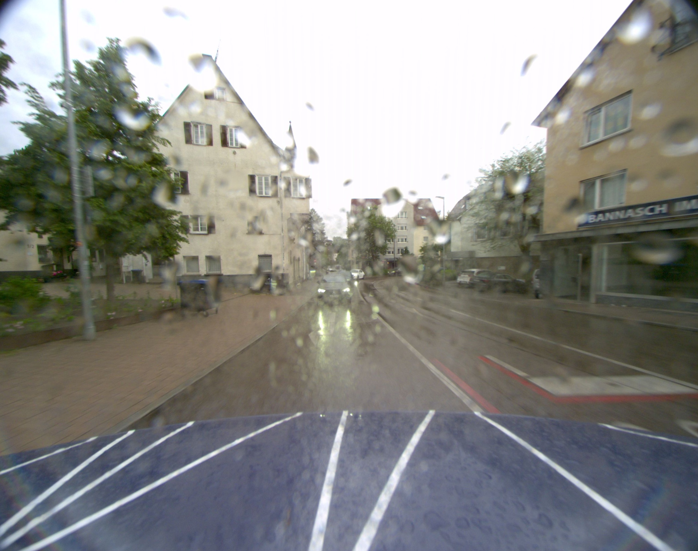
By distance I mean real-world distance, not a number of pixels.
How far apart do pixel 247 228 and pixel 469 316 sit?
15.2m

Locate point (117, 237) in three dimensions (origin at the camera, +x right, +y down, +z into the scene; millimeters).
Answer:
(-7218, -1165, 7955)

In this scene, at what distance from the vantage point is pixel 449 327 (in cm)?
792

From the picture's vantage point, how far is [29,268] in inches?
600

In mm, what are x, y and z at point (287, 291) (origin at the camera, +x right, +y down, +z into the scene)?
(-4347, 1133, 18079)

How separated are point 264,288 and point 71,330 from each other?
1051 cm

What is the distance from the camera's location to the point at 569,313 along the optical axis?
938cm

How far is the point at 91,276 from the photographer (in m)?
19.0

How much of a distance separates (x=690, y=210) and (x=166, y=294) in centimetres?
2161

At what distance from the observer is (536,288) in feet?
48.9

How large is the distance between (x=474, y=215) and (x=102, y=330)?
73.8 feet

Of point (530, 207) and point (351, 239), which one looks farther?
point (351, 239)

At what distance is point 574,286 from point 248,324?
1486cm

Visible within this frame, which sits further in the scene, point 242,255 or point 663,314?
point 242,255

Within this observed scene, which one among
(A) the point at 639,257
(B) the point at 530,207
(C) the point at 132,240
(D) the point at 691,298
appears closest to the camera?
(C) the point at 132,240

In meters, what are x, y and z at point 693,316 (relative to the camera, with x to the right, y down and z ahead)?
(10.80, 1.28, 8.14)

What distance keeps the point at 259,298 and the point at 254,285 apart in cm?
336

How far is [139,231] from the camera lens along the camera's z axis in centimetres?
807

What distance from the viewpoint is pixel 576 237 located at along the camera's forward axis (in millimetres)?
10644

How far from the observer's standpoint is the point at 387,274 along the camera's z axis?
5161 cm

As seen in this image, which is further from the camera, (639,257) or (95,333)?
(639,257)

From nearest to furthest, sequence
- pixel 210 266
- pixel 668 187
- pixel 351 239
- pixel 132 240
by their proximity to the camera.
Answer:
pixel 132 240
pixel 668 187
pixel 210 266
pixel 351 239

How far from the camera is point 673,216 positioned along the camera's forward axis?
27.3 feet
